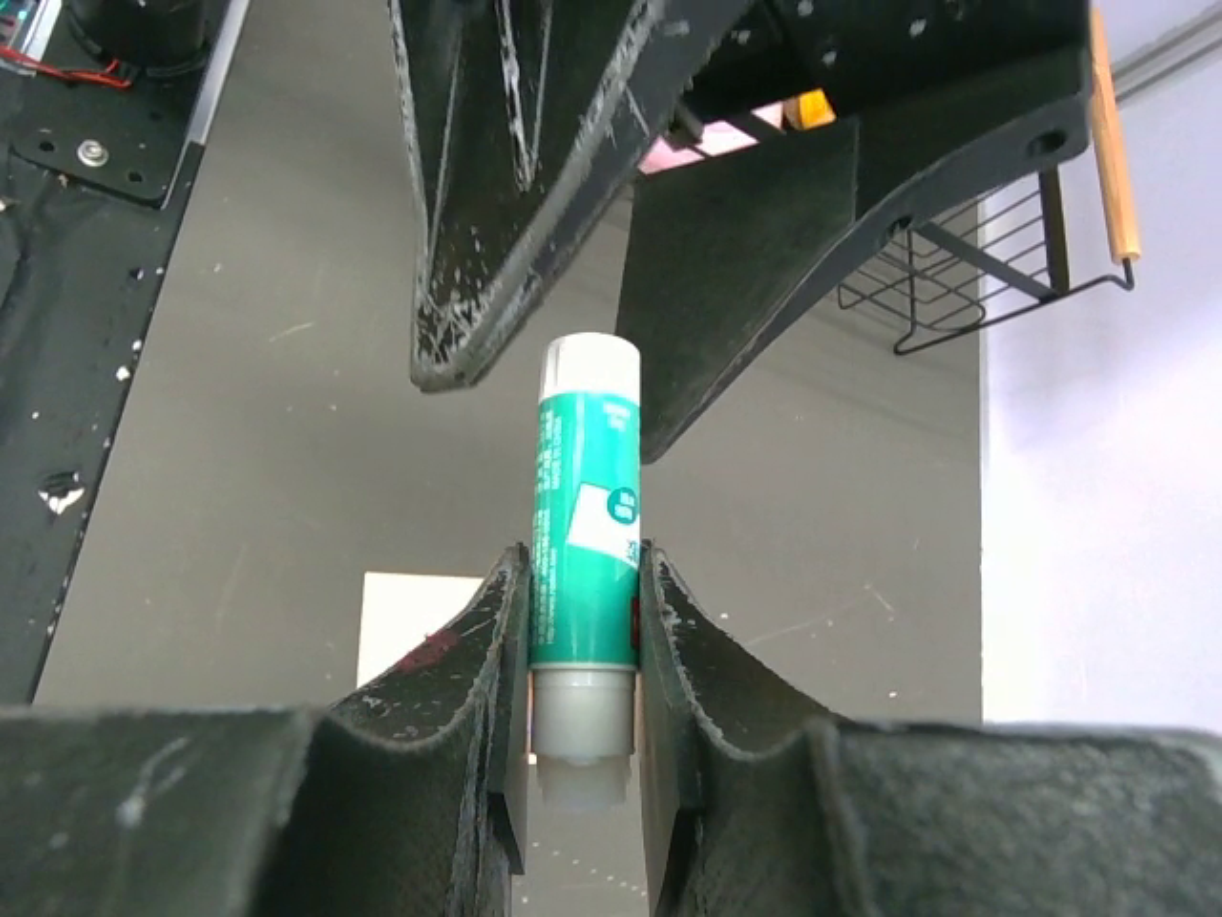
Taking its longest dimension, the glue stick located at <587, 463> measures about 81 mm.
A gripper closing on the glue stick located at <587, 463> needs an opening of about 18 mm.
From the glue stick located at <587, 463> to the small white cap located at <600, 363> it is 19 mm.
